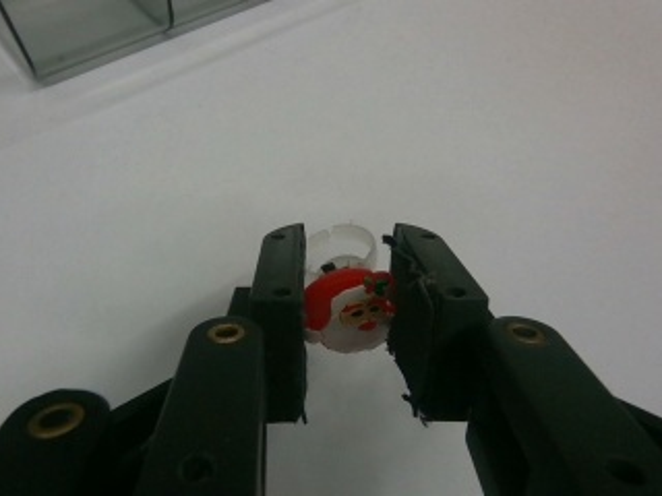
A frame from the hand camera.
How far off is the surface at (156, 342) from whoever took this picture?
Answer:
Roughly 13.5 centimeters.
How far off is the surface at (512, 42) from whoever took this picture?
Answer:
Roughly 23.9 centimeters.
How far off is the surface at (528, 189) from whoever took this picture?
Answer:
Roughly 18.8 centimeters.
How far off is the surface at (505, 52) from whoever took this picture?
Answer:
Roughly 23.3 centimeters.
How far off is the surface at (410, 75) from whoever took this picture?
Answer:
Roughly 21.4 centimeters.
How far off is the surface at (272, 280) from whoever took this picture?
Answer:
Roughly 8.2 centimeters.
